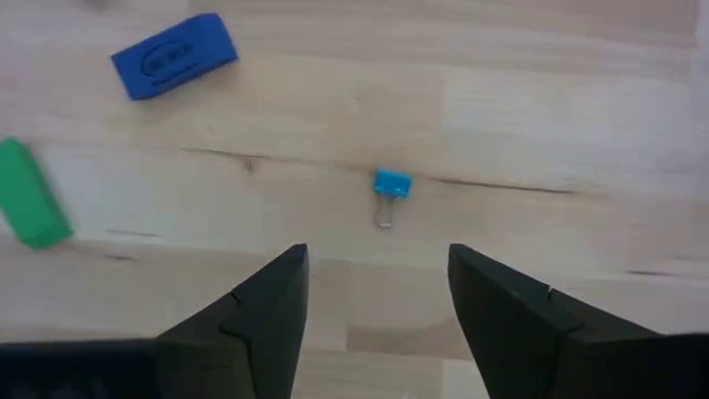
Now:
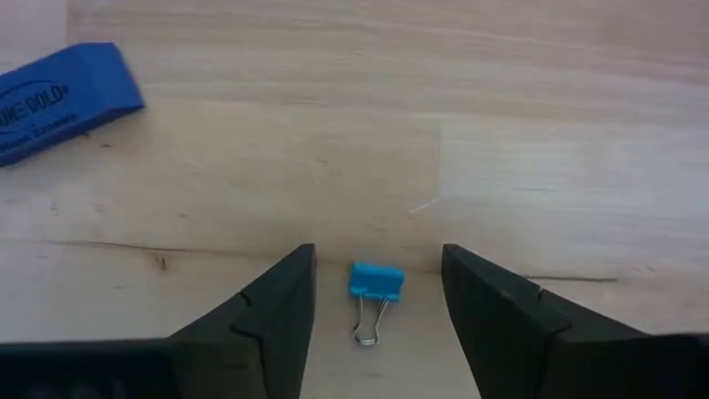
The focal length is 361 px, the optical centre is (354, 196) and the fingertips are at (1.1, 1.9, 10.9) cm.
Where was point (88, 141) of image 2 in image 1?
[202, 81]
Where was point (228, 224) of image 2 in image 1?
[294, 141]
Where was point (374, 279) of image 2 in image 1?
[391, 180]
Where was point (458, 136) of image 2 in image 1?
[455, 82]
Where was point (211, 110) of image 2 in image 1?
[284, 60]
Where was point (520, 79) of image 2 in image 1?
[502, 39]
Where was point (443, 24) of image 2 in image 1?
out of view
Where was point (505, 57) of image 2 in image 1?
[492, 22]
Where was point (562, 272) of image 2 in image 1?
[531, 184]
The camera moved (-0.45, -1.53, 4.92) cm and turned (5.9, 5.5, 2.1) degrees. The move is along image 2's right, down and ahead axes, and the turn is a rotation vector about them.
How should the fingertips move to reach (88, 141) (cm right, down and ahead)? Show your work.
Same point in image 1: (202, 81)
Lens distortion: small
Corrected for the turn = (202, 81) rotated by (-5.9, -5.5, -2.1) degrees = (161, 123)
Parallax in x = 161 − 88 = 73 px
Pixels from centre = 161 − 354 = -193 px
Depth = (focal length × move right − pixels from centre × move ahead) ÷ parallax = (361 × (-0.45) − (-193) × 4.92) ÷ 73 = (-162.45 − (-949.56)) ÷ 73 = 787.11 ÷ 73 = 10.8 cm
Right of the camera ≈ -8.1 cm
Down from the camera ≈ -1.7 cm
From the fingertips = (right, down, depth) − fingertips = (-8.1, -1.7, 10.8) − (1.1, 1.9, 10.9) = (-9.2, -3.6, -0.1) cm
Between the fingers? no
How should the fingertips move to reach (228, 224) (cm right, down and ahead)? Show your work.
Same point in image 1: (294, 141)
Lens distortion: small
Corrected for the turn = (294, 141) rotated by (-5.9, -5.5, -2.1) degrees = (257, 181)
Parallax in y = 181 − 224 = -43 px
Pixels from centre = 181 − 196 = -15 px
Depth = (focal length × move down − pixels from centre × move ahead) ÷ parallax = (361 × (-1.53) − (-15) × 4.92) ÷ (-43) = (-552.33 − (-73.8)) ÷ (-43) = -478.53 ÷ (-43) = 11.1 cm
Right of the camera = (x − centre x) × depth ÷ focal length = (228 − 354) × 11.1 ÷ 361 = -3.9 cm
Down from the camera = (y − centre y) × depth ÷ focal length = (224 − 196) × 11.1 ÷ 361 = 0.9 cm
From the fingertips = (right, down, depth) − fingertips = (-3.9, 0.9, 11.1) − (1.1, 1.9, 10.9) = (-5.0, -1.0, 0.2) cm
Between the fingers? maybe
